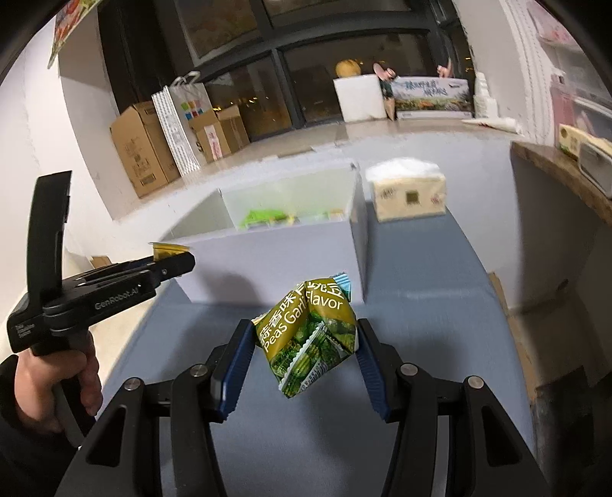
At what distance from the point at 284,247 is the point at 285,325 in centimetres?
14.5

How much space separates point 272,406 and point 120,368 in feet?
0.936

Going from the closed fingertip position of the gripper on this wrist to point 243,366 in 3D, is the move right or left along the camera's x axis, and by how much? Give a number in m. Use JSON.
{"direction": "left", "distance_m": 0.027}

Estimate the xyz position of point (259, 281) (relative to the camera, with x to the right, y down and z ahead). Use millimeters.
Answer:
(-52, 20, 286)

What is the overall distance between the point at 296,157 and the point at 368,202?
0.654 feet

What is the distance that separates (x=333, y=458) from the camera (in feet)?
0.482

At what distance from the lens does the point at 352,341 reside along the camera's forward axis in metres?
0.102

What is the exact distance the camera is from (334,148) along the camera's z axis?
0.483 m

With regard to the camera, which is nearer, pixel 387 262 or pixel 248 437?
pixel 248 437

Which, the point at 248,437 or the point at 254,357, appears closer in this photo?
the point at 248,437

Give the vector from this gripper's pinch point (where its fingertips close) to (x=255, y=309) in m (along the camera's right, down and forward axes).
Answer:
(-0.065, 0.025, 0.189)

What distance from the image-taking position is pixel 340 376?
211 millimetres

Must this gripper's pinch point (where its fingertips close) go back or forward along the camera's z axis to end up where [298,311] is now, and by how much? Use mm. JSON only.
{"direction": "back", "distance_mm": 22}

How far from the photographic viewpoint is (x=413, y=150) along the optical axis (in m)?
0.444

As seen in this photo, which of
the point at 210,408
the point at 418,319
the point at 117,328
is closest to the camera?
the point at 210,408

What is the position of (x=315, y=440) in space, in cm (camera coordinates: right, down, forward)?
(1.2, 15.5, 16.4)

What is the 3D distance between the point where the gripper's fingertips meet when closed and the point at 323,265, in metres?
0.123

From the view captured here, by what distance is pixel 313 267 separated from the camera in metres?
0.250

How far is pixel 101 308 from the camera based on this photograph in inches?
3.77

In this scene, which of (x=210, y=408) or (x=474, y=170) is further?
(x=474, y=170)

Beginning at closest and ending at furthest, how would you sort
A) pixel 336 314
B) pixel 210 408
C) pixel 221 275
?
1. pixel 210 408
2. pixel 336 314
3. pixel 221 275

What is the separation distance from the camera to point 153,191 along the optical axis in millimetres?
813

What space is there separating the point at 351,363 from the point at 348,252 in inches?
4.39

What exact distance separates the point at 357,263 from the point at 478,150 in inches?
19.13

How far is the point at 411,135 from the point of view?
1.400ft

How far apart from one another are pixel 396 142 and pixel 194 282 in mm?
493

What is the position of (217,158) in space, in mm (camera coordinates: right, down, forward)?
(-345, -435, 851)
